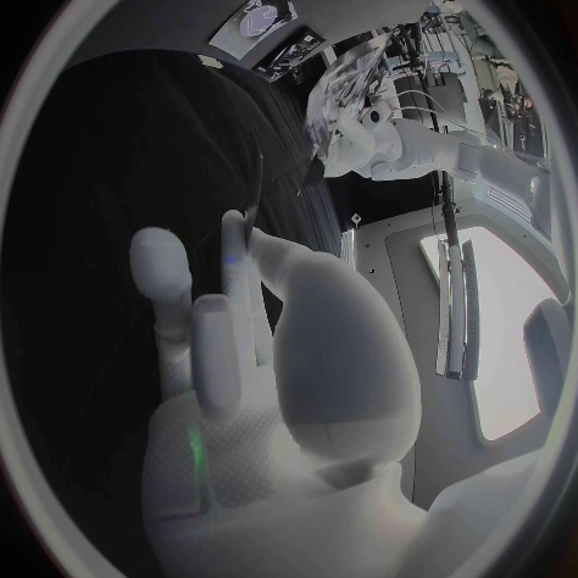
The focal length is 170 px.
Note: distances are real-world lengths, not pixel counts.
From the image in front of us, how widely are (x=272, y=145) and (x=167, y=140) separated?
2.898 ft

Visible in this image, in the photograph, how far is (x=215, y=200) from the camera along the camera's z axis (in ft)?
1.93

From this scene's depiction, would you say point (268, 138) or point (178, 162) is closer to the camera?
point (178, 162)

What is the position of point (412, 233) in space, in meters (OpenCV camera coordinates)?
(1.889, -0.672, 2.032)

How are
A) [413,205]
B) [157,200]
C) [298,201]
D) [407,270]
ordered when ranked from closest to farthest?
[157,200], [298,201], [407,270], [413,205]

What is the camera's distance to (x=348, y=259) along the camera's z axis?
2.27m

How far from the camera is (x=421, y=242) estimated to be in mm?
1761

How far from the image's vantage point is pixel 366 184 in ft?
7.91

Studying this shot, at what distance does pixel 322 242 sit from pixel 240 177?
3.735 feet

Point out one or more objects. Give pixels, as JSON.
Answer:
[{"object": "packet", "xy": [344, 95]}]

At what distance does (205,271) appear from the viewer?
1.740ft

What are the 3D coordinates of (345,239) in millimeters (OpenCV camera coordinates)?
(957, -666, 2621)

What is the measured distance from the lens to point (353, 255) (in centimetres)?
228.1

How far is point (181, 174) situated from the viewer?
1.489ft

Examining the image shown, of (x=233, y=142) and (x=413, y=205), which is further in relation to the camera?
(x=413, y=205)

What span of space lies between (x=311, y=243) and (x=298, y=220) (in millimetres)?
247

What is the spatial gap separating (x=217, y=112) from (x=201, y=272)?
69.8 cm

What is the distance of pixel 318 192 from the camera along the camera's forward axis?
6.135 ft
